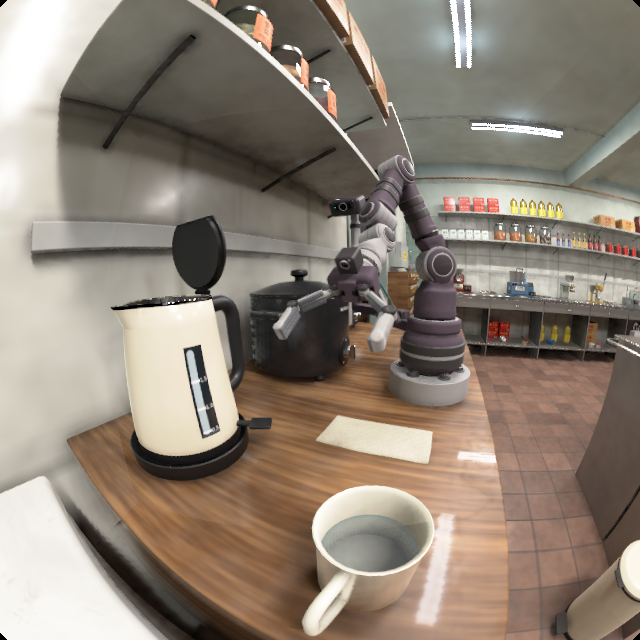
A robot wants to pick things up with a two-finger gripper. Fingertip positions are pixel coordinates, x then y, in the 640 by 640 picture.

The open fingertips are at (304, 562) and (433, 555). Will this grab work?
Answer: Yes

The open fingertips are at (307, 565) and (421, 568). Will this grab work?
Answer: Yes

